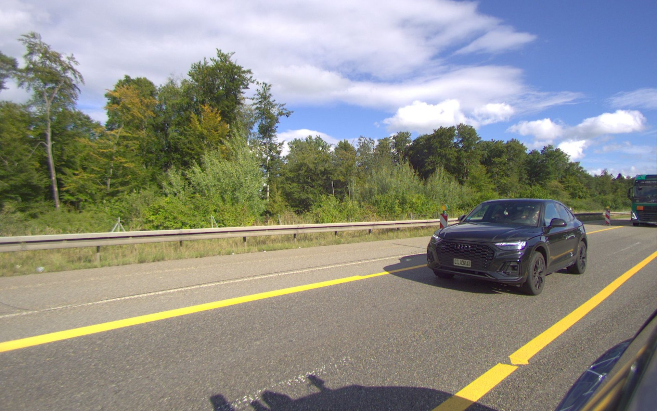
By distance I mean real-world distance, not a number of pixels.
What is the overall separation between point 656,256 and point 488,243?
839 centimetres

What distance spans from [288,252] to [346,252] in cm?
174

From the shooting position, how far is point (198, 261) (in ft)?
27.6

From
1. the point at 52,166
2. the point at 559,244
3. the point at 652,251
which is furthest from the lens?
the point at 52,166

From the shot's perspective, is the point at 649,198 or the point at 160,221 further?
the point at 649,198

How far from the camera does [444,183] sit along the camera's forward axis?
48.0 meters

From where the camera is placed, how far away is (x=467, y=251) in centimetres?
607

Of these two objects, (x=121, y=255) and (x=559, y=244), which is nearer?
(x=559, y=244)

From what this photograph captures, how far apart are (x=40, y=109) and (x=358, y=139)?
51.5m

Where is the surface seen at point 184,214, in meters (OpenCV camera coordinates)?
(-7.36, 0.68, 17.97)

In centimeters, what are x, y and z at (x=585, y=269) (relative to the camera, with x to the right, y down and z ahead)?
(577, 143, 751)

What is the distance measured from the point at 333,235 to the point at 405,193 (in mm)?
23939

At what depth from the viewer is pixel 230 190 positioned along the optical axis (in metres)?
31.5

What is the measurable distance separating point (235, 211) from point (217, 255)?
15.6m

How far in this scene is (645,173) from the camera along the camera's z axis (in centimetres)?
2565

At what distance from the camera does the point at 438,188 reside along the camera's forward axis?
42.9m

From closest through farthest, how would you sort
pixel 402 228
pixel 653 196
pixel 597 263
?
pixel 597 263, pixel 402 228, pixel 653 196

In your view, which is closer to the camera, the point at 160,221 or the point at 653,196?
the point at 160,221

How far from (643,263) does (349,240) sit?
853cm

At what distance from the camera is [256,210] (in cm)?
2726

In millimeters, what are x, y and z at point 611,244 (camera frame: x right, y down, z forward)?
(11143, 1578, 13175)

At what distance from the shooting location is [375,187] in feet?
128

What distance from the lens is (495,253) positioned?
18.4 feet
